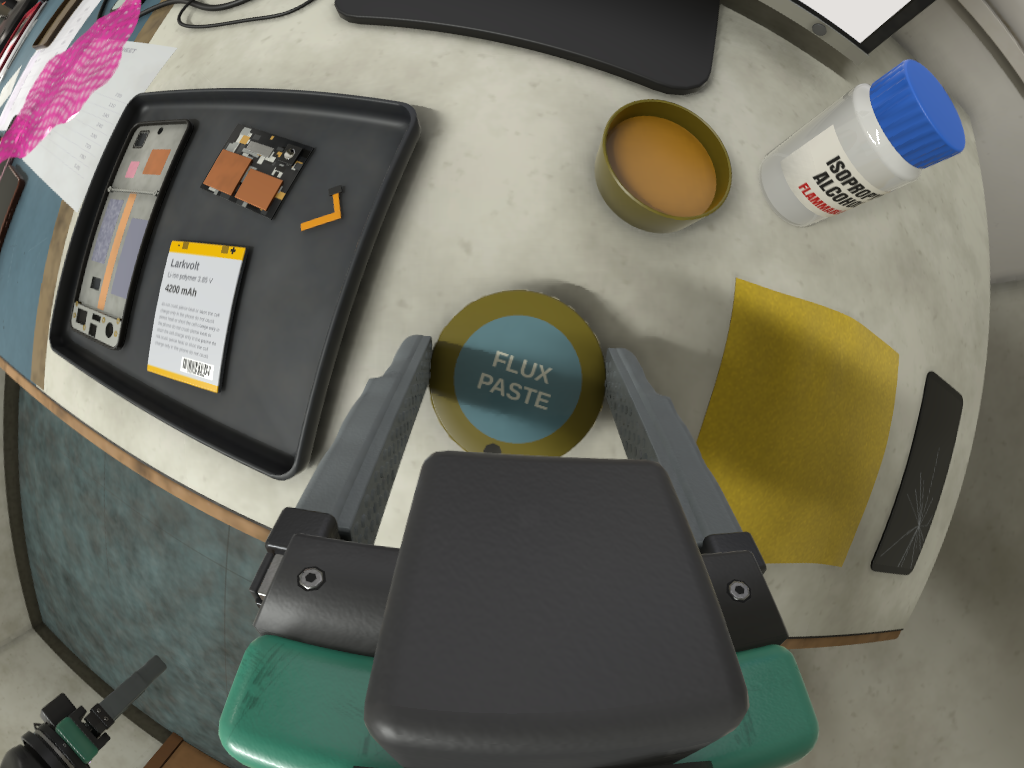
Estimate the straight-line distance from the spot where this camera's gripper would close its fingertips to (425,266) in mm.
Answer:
65

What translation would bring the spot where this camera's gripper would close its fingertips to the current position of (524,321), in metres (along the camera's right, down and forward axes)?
(0.002, -0.015, -0.007)

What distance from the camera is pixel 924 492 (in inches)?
7.85

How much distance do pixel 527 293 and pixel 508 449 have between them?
6.2cm

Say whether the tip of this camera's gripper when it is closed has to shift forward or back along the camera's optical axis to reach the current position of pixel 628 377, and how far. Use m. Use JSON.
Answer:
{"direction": "back", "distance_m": 0.026}

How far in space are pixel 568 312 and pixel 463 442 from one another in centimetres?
6.6

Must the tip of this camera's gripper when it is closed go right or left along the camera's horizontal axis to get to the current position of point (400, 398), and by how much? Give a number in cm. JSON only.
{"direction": "left", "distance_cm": 3.6}

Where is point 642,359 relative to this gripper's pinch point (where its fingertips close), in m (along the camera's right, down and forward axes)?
(0.059, -0.002, 0.023)

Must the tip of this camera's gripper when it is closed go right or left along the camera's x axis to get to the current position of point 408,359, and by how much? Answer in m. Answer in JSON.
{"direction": "left", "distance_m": 0.039}

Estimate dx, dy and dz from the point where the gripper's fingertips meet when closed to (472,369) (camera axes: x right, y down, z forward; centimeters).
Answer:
(-1.8, 0.4, -0.7)

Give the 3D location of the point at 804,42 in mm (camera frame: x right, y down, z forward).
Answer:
(221, -258, 185)

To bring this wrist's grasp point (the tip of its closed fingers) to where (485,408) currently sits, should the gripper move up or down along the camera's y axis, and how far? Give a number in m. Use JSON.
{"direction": "down", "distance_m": 0.019}

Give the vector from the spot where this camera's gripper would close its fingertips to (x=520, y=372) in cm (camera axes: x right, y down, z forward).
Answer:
(0.0, 0.5, -0.6)

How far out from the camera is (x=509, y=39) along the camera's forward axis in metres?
0.176

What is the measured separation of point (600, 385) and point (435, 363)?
0.215ft

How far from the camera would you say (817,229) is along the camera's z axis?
0.626 feet

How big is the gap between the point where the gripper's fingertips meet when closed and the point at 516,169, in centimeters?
9.6

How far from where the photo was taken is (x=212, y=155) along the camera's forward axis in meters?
0.177

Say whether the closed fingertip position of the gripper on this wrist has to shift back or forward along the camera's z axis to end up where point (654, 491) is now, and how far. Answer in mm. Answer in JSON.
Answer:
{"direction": "back", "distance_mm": 123}

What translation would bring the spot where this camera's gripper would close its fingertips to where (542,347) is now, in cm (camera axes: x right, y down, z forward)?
(0.9, -0.4, -0.6)
